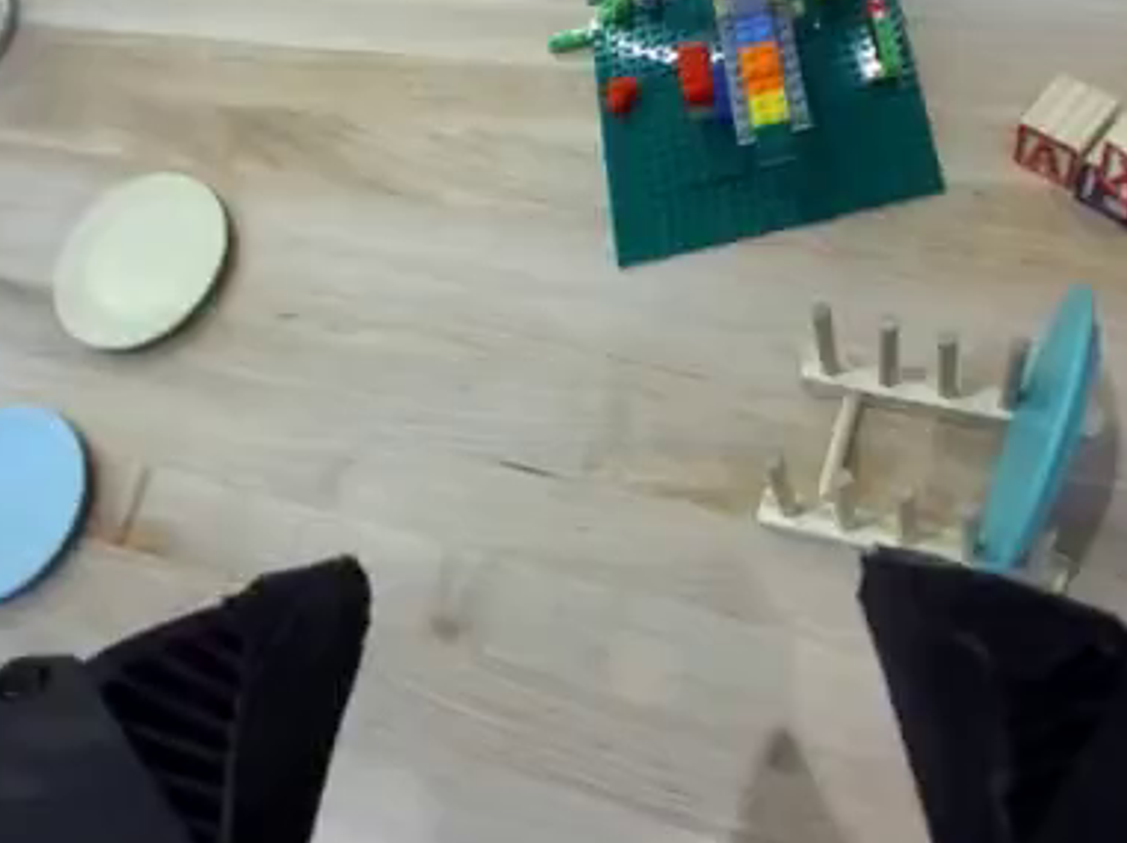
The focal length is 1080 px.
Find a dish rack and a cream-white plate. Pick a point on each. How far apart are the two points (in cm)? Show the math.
Dish rack: pixel (891, 427), depth ≈ 47.7 cm
Cream-white plate: pixel (146, 261), depth ≈ 62.8 cm
Gap across the image ≈ 40.7 cm
Depth gap = 62.8 - 47.7 = 15.1 cm
Distance = √(gap across the image² + depth gap²) = √(40.7² + 15.1²) = 43.4 cm
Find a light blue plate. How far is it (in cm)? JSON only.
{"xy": [1, 501], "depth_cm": 59.8}
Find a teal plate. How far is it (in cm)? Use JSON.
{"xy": [1042, 427], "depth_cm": 36.6}
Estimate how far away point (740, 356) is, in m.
0.509
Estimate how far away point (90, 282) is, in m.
0.633
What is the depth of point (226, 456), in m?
0.571
